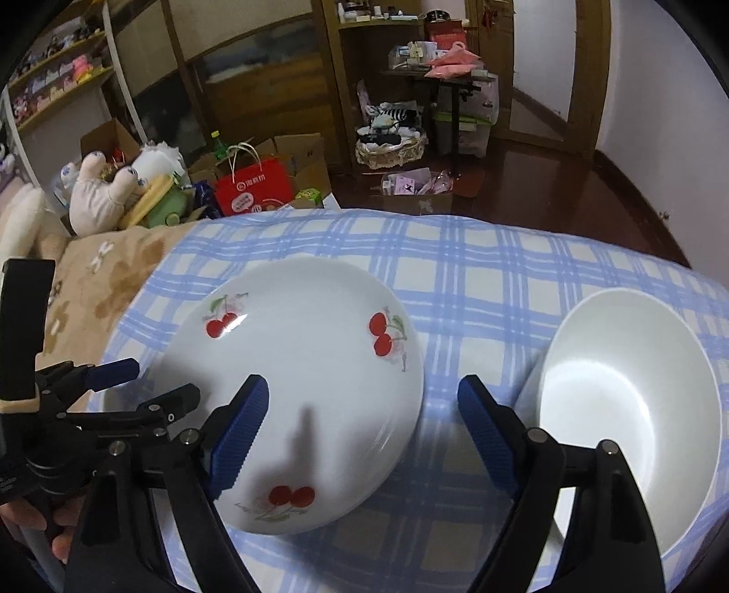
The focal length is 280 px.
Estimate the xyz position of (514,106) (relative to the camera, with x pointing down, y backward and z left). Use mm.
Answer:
(-1207, -1229, -927)

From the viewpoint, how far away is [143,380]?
0.184 m

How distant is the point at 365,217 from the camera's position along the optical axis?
25.9 cm

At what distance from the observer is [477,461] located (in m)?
0.127

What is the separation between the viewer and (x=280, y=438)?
0.152 metres

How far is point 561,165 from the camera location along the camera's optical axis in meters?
1.210

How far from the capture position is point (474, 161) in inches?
45.73

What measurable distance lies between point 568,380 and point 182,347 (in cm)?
27.9

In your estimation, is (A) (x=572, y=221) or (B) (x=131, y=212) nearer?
(B) (x=131, y=212)

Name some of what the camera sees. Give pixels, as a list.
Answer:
- whole plain white ceramic bowl (634, 411)

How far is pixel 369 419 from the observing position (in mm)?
149

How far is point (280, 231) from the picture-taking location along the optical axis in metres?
0.270

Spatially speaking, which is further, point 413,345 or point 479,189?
point 479,189

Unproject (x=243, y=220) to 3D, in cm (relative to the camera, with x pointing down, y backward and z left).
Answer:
(-10.1, -31.2, 14.7)

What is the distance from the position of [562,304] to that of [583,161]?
1.929 metres

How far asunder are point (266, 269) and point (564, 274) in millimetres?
243

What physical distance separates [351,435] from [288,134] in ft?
4.211

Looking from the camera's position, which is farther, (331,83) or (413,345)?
(331,83)
